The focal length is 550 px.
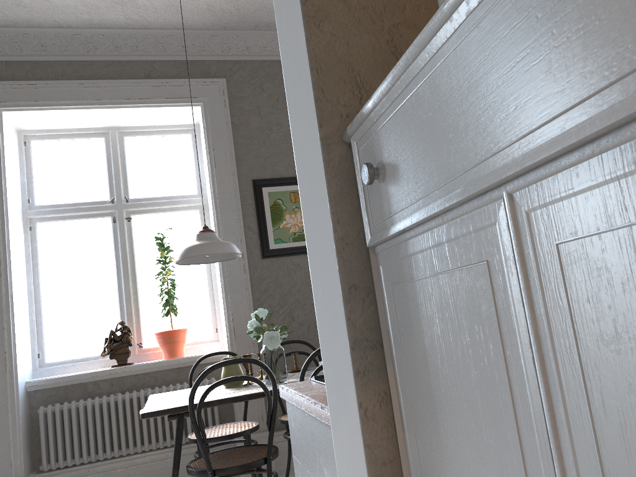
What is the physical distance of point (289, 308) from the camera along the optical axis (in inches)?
163

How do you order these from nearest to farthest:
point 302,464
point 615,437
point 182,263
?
point 615,437, point 302,464, point 182,263

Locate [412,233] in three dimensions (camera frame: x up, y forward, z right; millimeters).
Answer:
(6, 622, 80)

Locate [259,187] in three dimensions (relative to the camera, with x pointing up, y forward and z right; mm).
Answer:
(393, 4224, -628)

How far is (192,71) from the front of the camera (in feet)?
13.9

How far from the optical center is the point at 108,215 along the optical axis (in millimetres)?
4269

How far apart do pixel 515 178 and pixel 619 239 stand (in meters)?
0.11

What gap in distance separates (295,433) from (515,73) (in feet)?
4.28

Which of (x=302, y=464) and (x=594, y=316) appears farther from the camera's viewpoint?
(x=302, y=464)

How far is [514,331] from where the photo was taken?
452mm

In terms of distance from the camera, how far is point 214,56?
170 inches

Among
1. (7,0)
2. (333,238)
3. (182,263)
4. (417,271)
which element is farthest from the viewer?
(7,0)

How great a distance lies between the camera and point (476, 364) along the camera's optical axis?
52 centimetres

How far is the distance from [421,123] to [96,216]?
4178 millimetres

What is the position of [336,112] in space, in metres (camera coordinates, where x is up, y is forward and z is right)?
(0.18, 0.80, -0.01)

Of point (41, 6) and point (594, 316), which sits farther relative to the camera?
point (41, 6)

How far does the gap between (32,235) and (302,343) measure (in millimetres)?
2170

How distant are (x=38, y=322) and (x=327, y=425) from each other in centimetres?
361

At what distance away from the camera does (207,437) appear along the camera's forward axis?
325 centimetres

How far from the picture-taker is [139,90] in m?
4.08

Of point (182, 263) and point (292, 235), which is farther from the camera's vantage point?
point (292, 235)

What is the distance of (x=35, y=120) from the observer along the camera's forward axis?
13.2 ft

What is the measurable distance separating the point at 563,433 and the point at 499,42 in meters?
0.30
